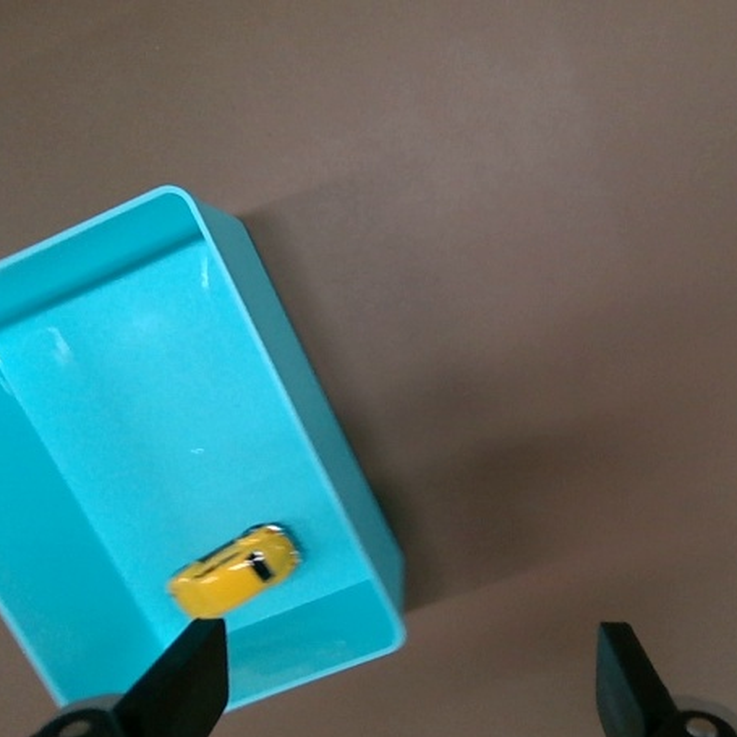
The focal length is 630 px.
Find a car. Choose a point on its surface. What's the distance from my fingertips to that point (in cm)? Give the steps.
Where the fingertips would meet: at (416, 633), depth ~ 16.4 cm
Car: at (258, 559), depth ~ 46.5 cm
Forward = object depth - fingertip depth = 46.5 - 16.4 = 30.1 cm
Right of the fingertips ~ -13.6 cm
Down from the fingertips ~ 5.9 cm
Distance = sqrt(forward**2 + right**2 + down**2) = sqrt(30.1**2 + (-13.6)**2 + 5.9**2) = 33.6 cm
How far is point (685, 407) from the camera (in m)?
0.478
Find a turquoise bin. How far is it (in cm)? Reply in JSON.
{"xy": [132, 412], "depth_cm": 47.9}
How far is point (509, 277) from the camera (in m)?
0.456
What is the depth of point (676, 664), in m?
0.529
